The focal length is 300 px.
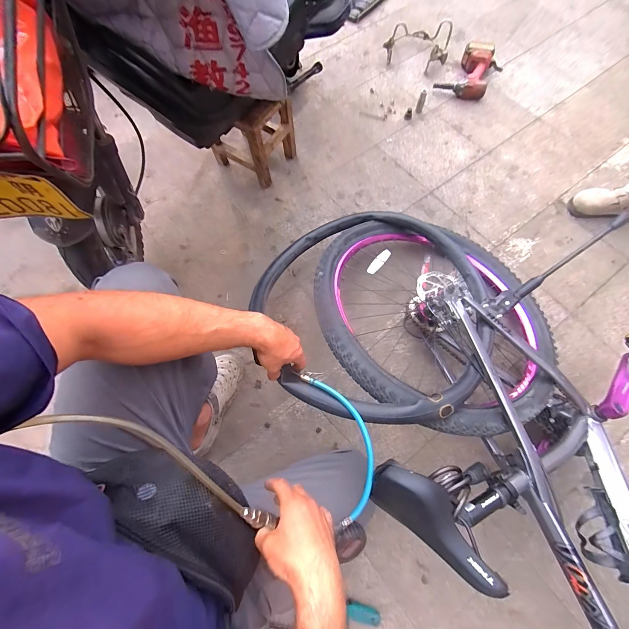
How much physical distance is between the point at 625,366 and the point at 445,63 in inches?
54.11

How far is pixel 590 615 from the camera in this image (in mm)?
476

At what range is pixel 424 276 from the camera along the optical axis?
0.77 meters

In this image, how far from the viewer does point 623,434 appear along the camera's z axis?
0.78m

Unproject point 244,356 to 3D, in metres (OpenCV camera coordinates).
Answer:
(-0.214, 0.130, 0.912)

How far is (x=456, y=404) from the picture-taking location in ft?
1.98

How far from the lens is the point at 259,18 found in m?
0.47

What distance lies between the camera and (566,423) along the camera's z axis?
2.296 feet

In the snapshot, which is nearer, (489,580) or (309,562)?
(309,562)

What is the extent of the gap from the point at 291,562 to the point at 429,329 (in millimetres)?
617

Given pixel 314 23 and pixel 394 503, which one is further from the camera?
pixel 314 23

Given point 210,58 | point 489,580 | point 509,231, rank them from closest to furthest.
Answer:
point 489,580 → point 210,58 → point 509,231

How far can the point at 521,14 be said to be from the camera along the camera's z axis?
142.4 cm

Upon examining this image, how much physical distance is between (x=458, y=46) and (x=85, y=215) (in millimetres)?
1724

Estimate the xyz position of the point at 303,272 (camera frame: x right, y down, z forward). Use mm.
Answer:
(-38, -142, 1005)

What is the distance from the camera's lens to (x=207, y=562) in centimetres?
35.7

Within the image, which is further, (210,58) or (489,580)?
(210,58)

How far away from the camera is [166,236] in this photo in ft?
3.48

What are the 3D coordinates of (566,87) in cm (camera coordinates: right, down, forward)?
(106.1, -95.6, 125.1)

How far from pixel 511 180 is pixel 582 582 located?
115.1 centimetres

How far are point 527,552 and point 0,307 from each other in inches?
42.43

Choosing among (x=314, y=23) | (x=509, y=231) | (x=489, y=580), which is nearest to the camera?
(x=489, y=580)

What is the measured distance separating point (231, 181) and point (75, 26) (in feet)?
1.97
